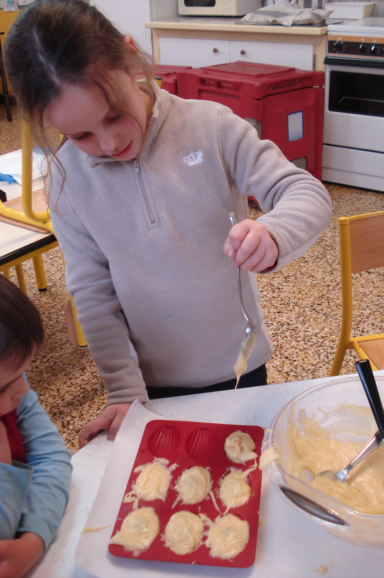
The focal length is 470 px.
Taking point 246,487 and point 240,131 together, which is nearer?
point 246,487

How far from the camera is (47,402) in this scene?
183 centimetres

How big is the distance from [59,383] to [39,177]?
82cm

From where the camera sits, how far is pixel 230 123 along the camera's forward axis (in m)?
0.88

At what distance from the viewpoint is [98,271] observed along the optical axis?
950 mm

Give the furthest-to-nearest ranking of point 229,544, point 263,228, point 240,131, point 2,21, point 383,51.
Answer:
point 2,21, point 383,51, point 240,131, point 263,228, point 229,544

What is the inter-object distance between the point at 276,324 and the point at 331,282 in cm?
43

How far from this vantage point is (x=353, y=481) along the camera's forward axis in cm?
65

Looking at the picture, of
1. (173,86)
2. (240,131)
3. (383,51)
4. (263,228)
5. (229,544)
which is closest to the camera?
(229,544)

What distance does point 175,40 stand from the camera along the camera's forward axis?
3445mm

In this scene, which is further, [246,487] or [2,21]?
[2,21]

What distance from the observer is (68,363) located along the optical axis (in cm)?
203

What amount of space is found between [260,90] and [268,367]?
1.68 m

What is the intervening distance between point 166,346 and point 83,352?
119cm

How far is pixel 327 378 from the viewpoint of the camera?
32.2 inches

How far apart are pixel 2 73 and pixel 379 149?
377 cm

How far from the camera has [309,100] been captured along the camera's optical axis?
2.94 meters

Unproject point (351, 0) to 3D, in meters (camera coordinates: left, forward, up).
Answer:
(-1.04, 3.10, 1.89)

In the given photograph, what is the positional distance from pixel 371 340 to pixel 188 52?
9.34 ft

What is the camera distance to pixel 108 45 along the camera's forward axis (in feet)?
2.29

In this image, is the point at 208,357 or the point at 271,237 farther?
the point at 208,357

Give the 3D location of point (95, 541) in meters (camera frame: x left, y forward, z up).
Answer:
(0.12, 0.60, -0.32)

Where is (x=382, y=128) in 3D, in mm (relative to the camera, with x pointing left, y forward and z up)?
(-1139, 2816, 958)
